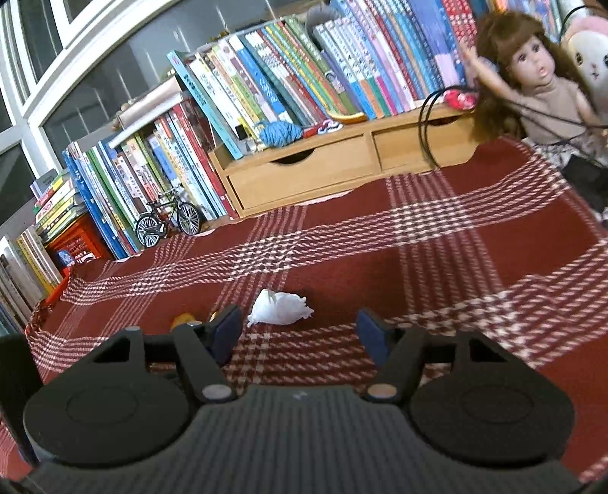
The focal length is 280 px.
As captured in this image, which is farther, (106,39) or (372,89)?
(106,39)

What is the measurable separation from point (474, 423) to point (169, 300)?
14.47 inches

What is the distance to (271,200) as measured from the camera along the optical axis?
1.563 ft

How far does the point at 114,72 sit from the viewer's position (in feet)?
1.964

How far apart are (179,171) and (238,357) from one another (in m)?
0.411

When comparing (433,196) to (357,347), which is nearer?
(357,347)

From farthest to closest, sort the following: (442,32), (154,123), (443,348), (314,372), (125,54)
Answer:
1. (125,54)
2. (154,123)
3. (442,32)
4. (314,372)
5. (443,348)

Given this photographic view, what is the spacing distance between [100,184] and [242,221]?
35.5 cm

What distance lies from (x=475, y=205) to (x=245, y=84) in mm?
404

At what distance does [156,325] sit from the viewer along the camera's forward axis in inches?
11.93

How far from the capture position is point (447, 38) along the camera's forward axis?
31.9cm

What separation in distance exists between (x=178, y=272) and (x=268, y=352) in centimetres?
23.7

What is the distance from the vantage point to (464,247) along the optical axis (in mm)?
237

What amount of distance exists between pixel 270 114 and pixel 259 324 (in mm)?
360

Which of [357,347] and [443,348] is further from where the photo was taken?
[357,347]

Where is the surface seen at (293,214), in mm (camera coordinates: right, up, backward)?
(-9, 39, -410)

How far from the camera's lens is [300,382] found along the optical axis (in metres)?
0.192

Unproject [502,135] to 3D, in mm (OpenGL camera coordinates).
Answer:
(287, 151, -307)

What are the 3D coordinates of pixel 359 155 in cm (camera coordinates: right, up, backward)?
(9.1, 13.3, -41.9)

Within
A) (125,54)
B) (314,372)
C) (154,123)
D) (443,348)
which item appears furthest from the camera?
(125,54)

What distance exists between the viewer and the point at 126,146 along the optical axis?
18.64 inches

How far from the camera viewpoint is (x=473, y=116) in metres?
0.339

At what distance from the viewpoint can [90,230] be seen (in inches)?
21.01
